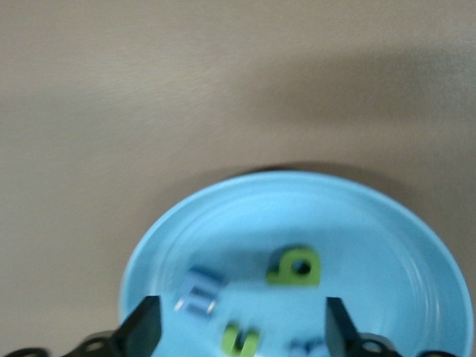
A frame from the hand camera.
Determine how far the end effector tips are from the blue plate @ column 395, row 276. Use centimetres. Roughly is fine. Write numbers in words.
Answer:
Nine centimetres
